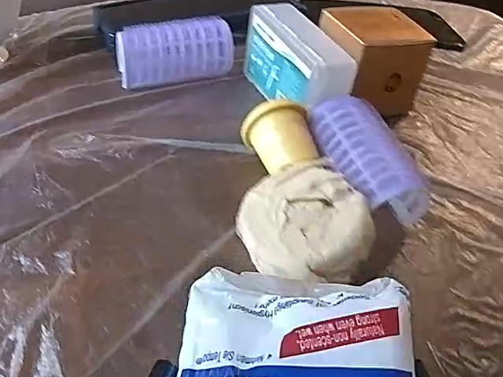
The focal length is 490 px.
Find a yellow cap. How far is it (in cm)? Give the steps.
Location: (279, 132)
Edge pixels: (247, 147), (308, 126)
Apparent span = sqrt((308 - 247)^2 + (147 - 126)^2) = 65 px
Actual span ≈ 3.1 cm
Distance = focal length * actual span / apparent span = 490 * 3.1 / 65 = 23.4 cm
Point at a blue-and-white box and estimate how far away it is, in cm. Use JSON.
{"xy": [295, 53], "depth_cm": 22.8}
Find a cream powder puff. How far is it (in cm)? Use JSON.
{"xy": [306, 226], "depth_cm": 18.8}
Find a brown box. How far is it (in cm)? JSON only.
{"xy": [381, 57], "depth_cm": 24.3}
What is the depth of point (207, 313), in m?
0.104
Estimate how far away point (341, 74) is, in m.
0.227
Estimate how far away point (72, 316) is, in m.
0.175
